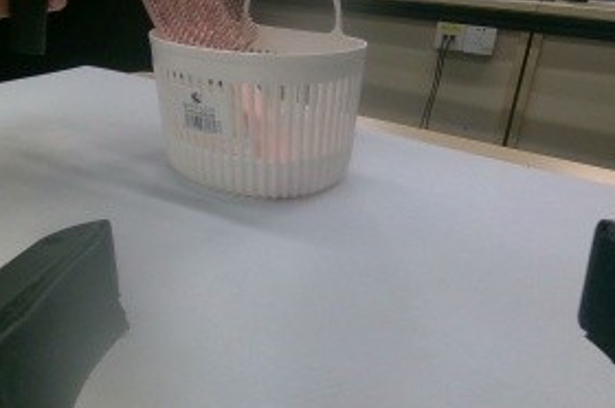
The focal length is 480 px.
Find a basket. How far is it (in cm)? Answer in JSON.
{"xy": [258, 106], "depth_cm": 29.8}
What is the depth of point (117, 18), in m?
1.20
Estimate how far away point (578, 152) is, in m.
1.41
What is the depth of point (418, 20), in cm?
145.8
